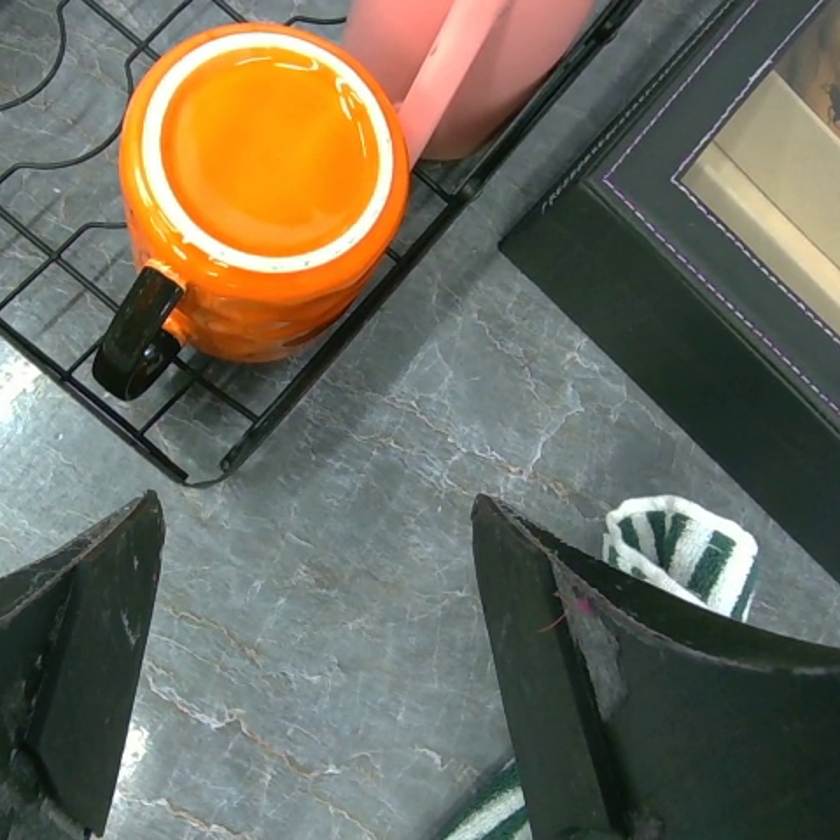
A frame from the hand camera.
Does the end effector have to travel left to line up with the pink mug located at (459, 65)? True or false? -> false
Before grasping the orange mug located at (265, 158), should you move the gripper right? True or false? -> false
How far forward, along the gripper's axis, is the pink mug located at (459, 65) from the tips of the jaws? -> roughly 13.9 centimeters
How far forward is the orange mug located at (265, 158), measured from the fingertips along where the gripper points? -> roughly 10.1 centimeters
